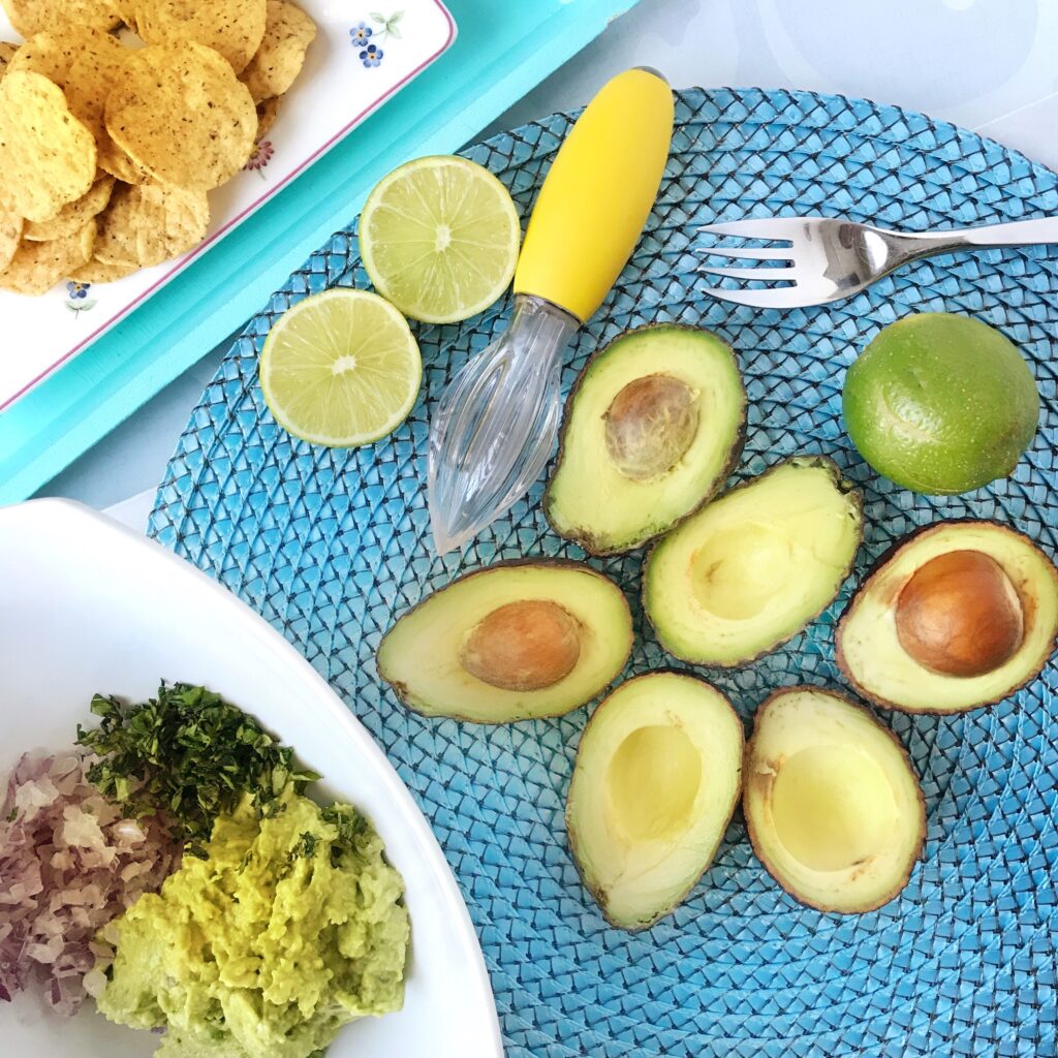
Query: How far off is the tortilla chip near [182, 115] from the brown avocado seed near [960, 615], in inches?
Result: 13.0 in
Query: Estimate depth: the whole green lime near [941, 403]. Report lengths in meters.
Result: 0.544 m
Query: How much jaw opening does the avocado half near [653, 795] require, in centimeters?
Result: 5.7 cm
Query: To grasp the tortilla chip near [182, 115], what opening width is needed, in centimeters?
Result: 5.8 cm
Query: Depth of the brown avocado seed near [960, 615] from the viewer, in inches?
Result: 21.5 in
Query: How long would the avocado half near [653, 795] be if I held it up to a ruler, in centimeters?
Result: 9.2 cm
